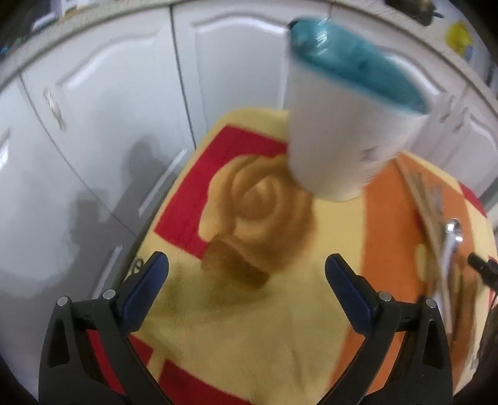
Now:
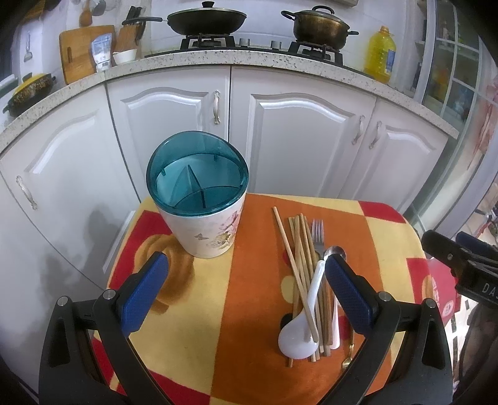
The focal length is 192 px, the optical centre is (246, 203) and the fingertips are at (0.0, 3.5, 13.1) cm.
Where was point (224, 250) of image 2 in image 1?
[355, 194]
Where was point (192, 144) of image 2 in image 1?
[340, 37]
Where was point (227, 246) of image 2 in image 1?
[358, 190]
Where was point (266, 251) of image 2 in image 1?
[397, 205]
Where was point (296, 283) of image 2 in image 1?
[433, 255]
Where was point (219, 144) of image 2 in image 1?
[370, 47]
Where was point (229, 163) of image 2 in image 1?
[385, 72]
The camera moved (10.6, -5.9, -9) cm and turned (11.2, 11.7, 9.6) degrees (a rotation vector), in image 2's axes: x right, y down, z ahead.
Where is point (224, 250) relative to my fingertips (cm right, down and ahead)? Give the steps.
Same point in image 1: (355, 194)
Lens distortion: too large to triangulate
Depth by eye ≈ 27.8 cm
Right of the camera = (x - centre x) × depth / focal length = (224 - 246) × 27.8 / 192 = -3.2 cm
Down from the camera = (y - centre y) × depth / focal length = (250 - 203) × 27.8 / 192 = 6.8 cm
Offset = (right, down, depth) - fingertips = (-3.2, 6.8, 27.8) - (0.0, 3.5, 13.1) = (-3.2, 3.3, 14.7) cm
Would the fingertips close on that exact spot? no
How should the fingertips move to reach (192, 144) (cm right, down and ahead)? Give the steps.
Same point in image 1: (340, 37)
Lens distortion: too large to triangulate
Depth by eye ≈ 25.0 cm
Right of the camera ≈ -7.4 cm
Down from the camera ≈ -8.2 cm
Offset = (right, down, depth) - fingertips = (-7.4, -8.2, 25.0) - (0.0, 3.5, 13.1) = (-7.4, -11.7, 11.9) cm
Would the fingertips close on that exact spot? no
